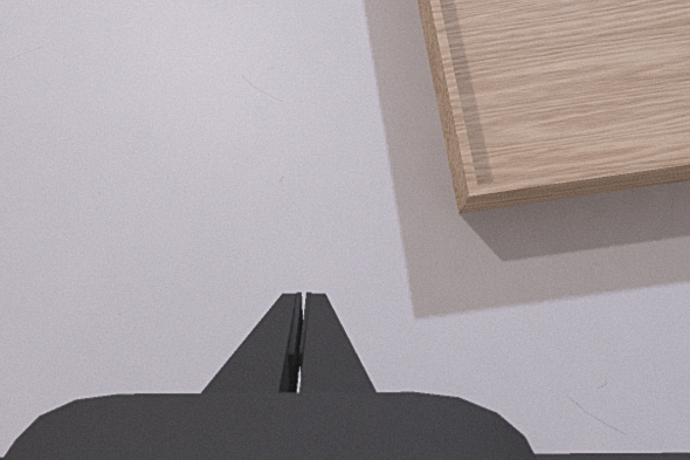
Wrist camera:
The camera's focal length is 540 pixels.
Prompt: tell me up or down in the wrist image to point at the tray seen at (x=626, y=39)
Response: up

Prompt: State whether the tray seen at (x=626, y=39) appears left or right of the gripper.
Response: right

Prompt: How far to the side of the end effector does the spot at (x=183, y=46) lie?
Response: 68 mm left

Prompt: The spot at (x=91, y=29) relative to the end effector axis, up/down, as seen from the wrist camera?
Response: 48 mm up

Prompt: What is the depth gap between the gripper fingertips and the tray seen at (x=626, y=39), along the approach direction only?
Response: 137 mm

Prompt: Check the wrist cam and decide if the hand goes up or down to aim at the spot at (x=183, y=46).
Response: up

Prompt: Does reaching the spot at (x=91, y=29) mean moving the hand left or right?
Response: left

